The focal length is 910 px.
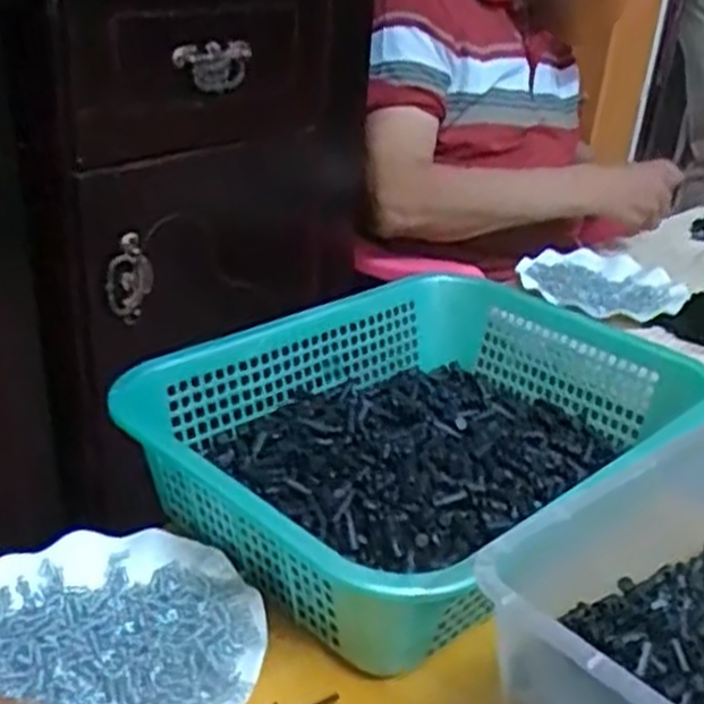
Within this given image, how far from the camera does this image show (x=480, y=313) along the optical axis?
2.714 feet

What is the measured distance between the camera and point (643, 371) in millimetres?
732

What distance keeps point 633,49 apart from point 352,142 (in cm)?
93.9

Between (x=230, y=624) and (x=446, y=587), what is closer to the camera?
(x=446, y=587)

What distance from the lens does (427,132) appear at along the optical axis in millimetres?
1091

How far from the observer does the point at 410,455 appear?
609 mm

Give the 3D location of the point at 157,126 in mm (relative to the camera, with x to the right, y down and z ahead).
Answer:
(-172, -199, 804)

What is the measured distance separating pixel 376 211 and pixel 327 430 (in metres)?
0.49

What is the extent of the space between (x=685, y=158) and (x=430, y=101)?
43.77 inches

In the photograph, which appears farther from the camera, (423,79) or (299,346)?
(423,79)

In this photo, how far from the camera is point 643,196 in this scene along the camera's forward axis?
3.620ft

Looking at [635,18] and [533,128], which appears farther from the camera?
[635,18]

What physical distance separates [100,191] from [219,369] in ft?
0.76

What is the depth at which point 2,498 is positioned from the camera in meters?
0.79

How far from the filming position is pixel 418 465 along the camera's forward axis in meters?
0.60

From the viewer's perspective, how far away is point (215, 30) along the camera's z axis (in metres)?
0.81

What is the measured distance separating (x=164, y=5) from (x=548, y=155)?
2.128 ft

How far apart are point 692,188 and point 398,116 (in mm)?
1149

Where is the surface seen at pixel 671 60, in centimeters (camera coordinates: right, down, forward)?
(64.3, -58.6, 183.7)

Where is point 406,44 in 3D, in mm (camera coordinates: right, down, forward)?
(67, -380, 1131)

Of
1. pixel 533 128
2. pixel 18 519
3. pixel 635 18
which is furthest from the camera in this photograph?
pixel 635 18

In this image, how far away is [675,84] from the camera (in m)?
1.88

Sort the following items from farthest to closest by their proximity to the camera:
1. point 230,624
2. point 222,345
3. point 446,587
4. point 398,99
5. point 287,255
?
point 398,99 → point 287,255 → point 222,345 → point 230,624 → point 446,587
